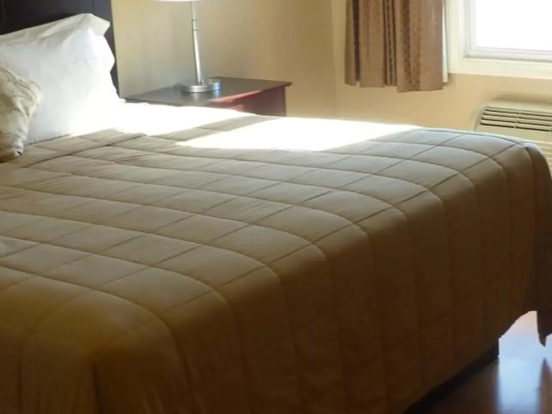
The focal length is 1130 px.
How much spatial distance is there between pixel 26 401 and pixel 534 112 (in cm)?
342

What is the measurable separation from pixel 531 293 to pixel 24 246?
63.6 inches

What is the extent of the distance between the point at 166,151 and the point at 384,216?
1.02 metres

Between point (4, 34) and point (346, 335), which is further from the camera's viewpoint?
point (4, 34)

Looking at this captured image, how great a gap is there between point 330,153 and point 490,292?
635 millimetres

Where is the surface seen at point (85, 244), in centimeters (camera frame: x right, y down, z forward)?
(-45, 9, 271)

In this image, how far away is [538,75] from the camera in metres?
5.27

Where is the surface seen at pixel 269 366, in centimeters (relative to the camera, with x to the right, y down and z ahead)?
(-1, 35, 250)

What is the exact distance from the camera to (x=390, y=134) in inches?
143

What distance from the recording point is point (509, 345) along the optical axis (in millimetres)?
3734

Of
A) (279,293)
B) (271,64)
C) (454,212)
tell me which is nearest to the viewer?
(279,293)

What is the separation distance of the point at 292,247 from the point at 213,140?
120cm

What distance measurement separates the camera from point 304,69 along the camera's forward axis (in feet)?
18.7

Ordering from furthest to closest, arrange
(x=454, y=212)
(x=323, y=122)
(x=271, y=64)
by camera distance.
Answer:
(x=271, y=64), (x=323, y=122), (x=454, y=212)

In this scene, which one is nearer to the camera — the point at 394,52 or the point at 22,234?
the point at 22,234

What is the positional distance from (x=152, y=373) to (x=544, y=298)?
66.9 inches

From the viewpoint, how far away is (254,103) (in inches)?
188

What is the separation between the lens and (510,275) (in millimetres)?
3367

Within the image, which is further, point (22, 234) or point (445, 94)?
point (445, 94)

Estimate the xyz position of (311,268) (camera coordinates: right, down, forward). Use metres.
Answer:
(0.08, 0.14, 2.62)

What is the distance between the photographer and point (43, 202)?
3134mm

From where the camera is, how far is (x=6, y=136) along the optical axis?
11.8ft

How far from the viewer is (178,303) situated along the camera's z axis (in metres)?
2.35
